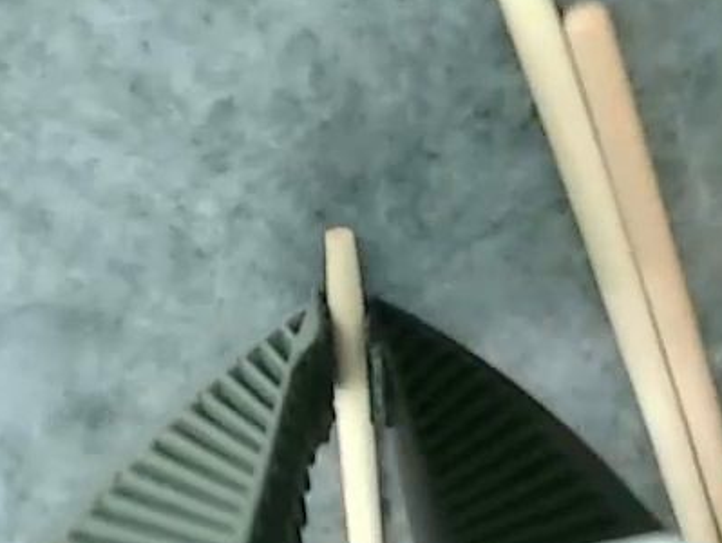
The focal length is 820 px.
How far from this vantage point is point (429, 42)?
10.2 cm

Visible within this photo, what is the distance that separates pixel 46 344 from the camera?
0.129 m

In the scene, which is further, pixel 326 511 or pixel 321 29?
pixel 326 511

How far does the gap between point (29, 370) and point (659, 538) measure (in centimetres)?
9.6

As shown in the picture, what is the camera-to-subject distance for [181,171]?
0.370ft

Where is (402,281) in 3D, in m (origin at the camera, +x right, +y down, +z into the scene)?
(0.006, 0.001, 0.120)

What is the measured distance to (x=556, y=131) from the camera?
0.343 ft

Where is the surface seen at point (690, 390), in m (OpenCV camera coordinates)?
(0.051, 0.018, 0.124)

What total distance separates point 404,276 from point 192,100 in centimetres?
3.8

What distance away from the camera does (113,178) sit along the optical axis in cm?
11.4

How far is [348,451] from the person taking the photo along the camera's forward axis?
0.432 ft

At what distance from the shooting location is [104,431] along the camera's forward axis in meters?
0.137

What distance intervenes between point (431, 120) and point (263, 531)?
54 mm

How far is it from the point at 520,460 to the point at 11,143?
0.078 m

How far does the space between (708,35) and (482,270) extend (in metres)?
0.044

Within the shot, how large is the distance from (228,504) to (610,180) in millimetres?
63

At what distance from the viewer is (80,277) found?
4.82 inches

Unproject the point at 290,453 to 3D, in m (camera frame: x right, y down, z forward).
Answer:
(-0.008, 0.022, 0.102)

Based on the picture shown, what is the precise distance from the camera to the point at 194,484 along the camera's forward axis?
93 millimetres

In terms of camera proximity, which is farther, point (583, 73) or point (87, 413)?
point (87, 413)

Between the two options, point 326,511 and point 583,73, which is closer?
point 583,73
